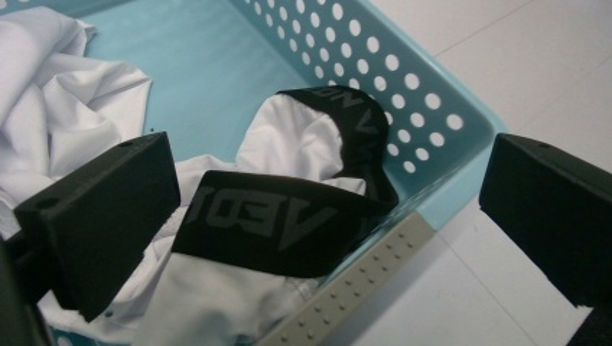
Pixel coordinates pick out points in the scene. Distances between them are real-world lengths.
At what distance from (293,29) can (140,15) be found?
12.9 cm

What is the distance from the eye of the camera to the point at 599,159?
244 millimetres

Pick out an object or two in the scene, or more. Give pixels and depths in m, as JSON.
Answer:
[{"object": "cloth", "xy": [280, 216], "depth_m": 0.113}, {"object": "basket", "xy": [435, 121], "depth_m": 0.161}]

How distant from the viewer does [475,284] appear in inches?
7.47

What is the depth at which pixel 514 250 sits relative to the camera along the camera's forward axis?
0.665 feet

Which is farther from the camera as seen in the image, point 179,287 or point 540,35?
point 540,35

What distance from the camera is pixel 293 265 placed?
111 mm

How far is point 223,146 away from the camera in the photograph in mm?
206

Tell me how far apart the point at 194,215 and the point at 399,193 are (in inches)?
5.27

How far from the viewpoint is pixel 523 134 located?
0.245 m

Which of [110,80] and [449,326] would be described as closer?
[449,326]

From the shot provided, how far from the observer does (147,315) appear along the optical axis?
113 millimetres

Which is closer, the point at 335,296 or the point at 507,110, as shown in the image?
the point at 335,296

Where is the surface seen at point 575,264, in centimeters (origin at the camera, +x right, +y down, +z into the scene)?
(5.6, 1.9, 6.5)

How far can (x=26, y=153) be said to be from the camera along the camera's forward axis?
152 millimetres

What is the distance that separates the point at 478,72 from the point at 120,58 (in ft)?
0.941

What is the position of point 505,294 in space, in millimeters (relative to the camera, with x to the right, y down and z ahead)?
(122, 74, 189)

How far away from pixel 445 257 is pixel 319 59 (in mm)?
151
